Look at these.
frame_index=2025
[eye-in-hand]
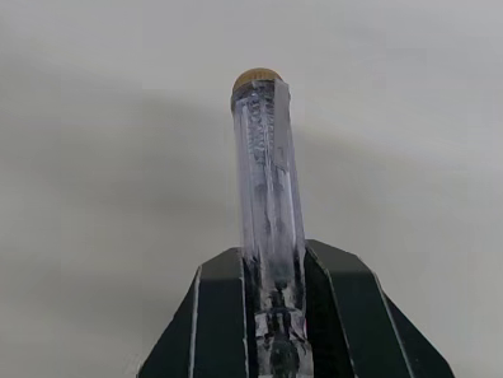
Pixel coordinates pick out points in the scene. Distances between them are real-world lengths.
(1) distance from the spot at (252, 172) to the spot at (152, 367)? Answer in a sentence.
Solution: The segment joining the spot at (252, 172) and the spot at (152, 367) has a length of 4.4 cm.
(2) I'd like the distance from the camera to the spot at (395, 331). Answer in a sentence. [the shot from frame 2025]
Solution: Looking through the camera, the spot at (395, 331) is about 6.5 cm away.
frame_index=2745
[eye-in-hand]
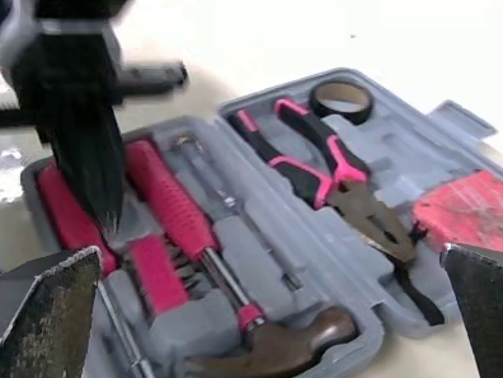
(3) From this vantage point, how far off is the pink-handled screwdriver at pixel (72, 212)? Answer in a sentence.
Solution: The pink-handled screwdriver at pixel (72, 212) sits 25.6 cm from the camera.
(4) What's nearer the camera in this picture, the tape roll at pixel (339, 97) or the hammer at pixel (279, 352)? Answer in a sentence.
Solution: In this photo, of the tape roll at pixel (339, 97) and the hammer at pixel (279, 352), the one closer to the camera is the hammer.
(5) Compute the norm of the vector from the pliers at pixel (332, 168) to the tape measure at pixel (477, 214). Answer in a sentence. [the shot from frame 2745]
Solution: Measured point to point, the pliers at pixel (332, 168) and the tape measure at pixel (477, 214) are 8.2 cm apart.
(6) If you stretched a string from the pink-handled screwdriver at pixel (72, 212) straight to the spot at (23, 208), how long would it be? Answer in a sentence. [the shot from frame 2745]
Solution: Going straight from the pink-handled screwdriver at pixel (72, 212) to the spot at (23, 208) covers 4.4 cm.
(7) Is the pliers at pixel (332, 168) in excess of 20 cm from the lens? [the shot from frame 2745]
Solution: Yes
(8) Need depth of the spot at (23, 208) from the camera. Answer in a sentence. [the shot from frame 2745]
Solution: Relative to the camera, the spot at (23, 208) sits at a depth of 27.9 cm.
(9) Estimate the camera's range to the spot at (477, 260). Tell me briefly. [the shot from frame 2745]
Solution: The spot at (477, 260) is at a depth of 9.3 cm.
